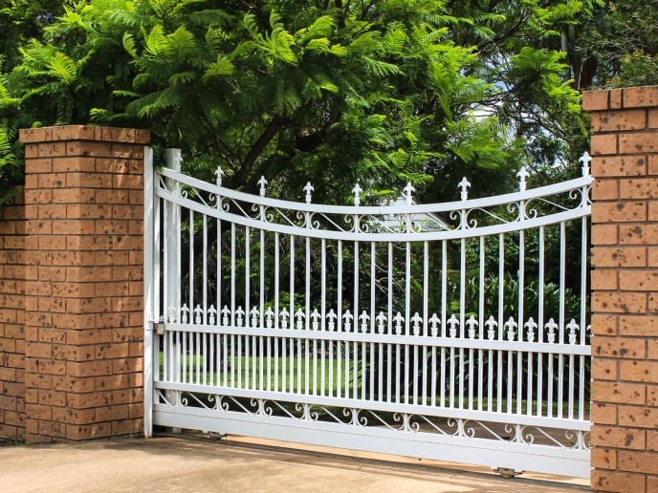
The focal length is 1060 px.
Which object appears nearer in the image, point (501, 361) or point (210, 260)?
point (501, 361)

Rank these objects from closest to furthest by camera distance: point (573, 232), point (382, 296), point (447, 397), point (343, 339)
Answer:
point (343, 339), point (447, 397), point (382, 296), point (573, 232)

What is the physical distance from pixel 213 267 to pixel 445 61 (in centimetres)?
358

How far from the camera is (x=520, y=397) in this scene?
617 cm

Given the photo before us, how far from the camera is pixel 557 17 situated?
10164 millimetres

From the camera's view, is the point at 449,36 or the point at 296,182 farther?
the point at 449,36

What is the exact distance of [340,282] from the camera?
22.6ft

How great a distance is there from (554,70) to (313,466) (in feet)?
14.8

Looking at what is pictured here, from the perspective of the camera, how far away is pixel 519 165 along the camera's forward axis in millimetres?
9185

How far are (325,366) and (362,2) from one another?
2728mm

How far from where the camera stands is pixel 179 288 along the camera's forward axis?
782cm

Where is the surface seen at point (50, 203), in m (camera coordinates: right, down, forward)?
(-2.02, -0.31, 7.63)

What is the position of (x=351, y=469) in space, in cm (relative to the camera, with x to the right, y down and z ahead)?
(14, 139, 662)

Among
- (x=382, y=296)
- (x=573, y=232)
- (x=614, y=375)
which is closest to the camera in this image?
(x=614, y=375)

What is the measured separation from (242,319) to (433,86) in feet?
9.24

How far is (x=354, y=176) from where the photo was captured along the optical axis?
866cm

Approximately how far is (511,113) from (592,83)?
19.8 feet

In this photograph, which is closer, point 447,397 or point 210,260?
point 447,397

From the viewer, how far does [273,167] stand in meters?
9.11

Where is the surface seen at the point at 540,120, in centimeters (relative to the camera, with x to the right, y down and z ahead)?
(301, -179, 1522)

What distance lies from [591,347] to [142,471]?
2.82 m

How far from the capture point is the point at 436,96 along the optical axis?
921 centimetres

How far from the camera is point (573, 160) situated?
14320 mm
